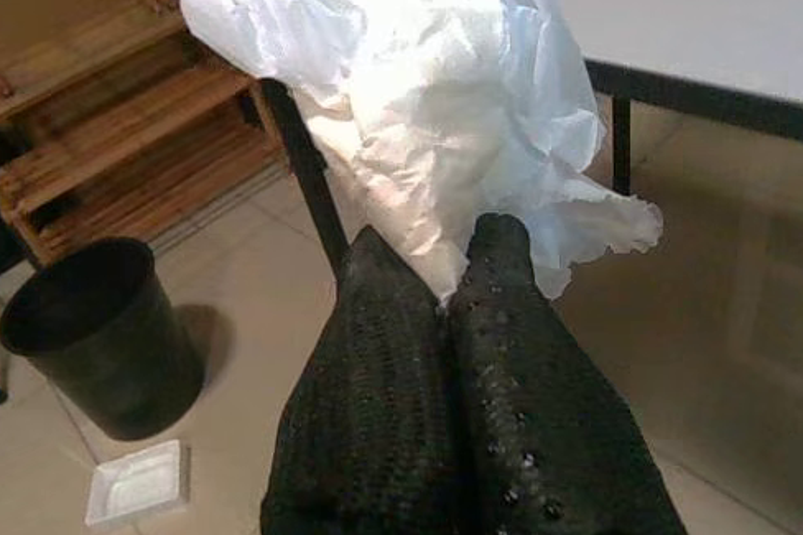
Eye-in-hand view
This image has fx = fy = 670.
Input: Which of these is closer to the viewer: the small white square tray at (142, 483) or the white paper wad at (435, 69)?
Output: The white paper wad
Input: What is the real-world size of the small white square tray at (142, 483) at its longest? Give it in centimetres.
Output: ~15.0 centimetres
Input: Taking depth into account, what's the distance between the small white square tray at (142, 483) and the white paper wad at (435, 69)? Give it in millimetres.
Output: ~1055 millimetres
